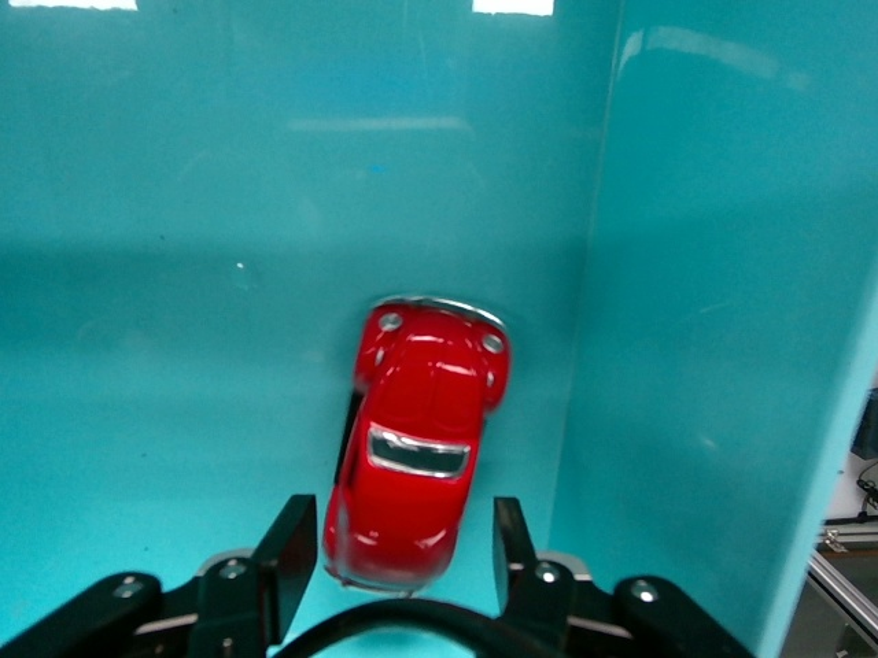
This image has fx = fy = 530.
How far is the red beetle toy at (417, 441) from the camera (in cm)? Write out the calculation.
Physical size ≈ 9.3 cm
Endpoints: (389, 591), (445, 300)
Size in the image = sqrt((445 - 389)^2 + (591 - 300)^2) = 296 px
Distance = focal length * physical size / size in the image = 530 * 9.3 / 296 = 16.7 cm
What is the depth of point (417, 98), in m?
0.159
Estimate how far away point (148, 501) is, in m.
0.197
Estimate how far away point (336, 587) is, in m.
0.215
